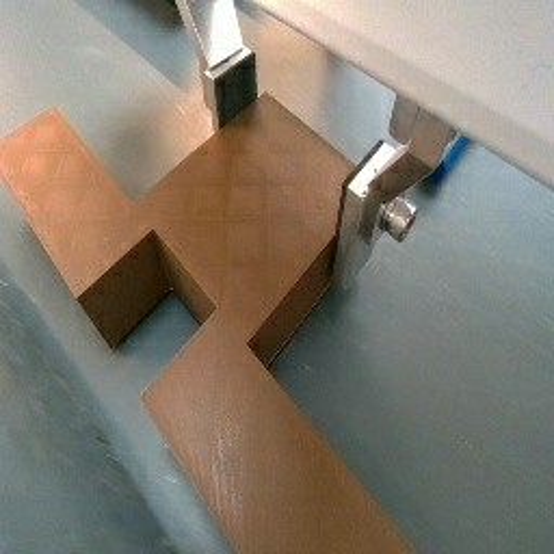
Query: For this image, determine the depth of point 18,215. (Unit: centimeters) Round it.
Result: 16
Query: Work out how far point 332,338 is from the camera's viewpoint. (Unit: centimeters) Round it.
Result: 14
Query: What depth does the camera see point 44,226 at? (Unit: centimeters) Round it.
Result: 13
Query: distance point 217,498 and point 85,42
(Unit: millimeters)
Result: 230
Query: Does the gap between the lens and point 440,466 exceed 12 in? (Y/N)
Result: N
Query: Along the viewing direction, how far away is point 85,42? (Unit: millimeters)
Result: 218
